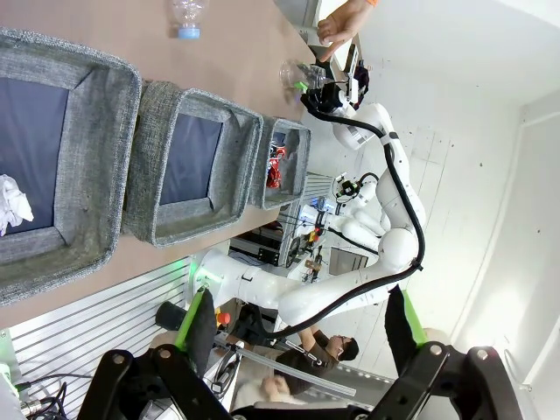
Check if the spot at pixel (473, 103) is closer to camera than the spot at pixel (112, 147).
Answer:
no
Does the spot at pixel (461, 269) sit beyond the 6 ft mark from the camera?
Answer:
yes
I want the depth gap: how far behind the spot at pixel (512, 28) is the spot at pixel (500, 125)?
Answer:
5.2 ft
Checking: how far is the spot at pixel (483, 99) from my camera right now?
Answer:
11.0 ft
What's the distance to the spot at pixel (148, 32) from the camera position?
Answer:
1.2 ft
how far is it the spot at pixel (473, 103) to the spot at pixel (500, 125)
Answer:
1.5 ft
